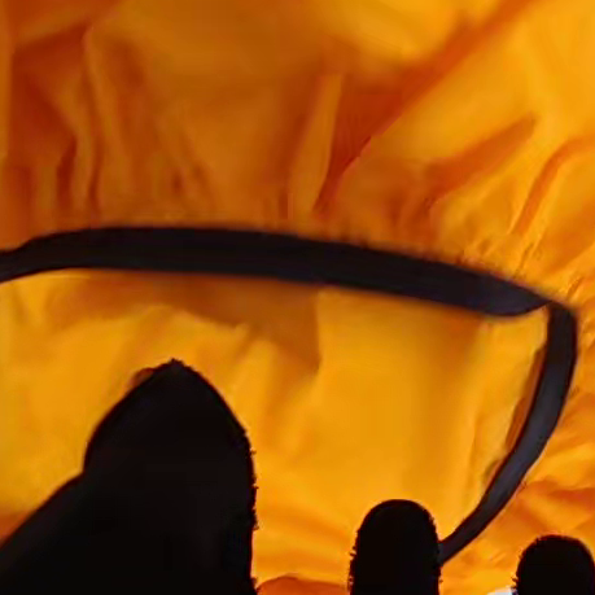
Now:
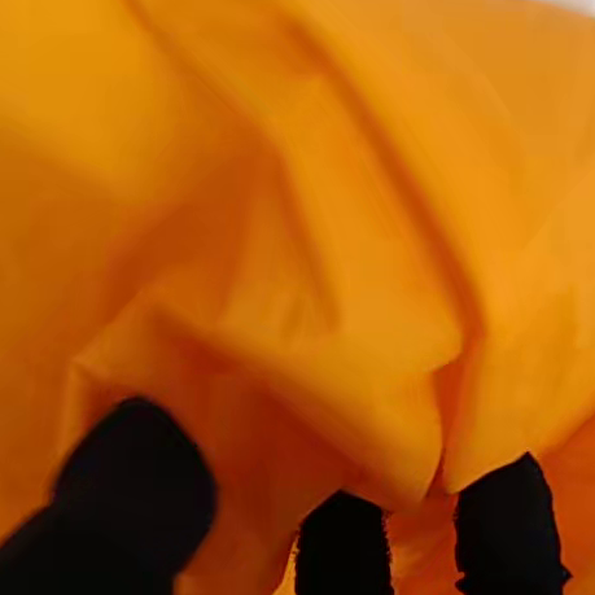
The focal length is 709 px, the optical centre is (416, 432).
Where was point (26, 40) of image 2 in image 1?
out of view
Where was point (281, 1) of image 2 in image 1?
out of view
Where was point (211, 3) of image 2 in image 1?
out of view
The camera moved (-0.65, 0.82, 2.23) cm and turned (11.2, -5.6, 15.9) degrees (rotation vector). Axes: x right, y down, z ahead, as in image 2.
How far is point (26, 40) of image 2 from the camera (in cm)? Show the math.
Match in image 1: out of view, so can't triangulate
Depth: about 9.1 cm
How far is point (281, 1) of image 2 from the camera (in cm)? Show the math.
Match in image 1: out of view, so can't triangulate
Depth: about 9.8 cm
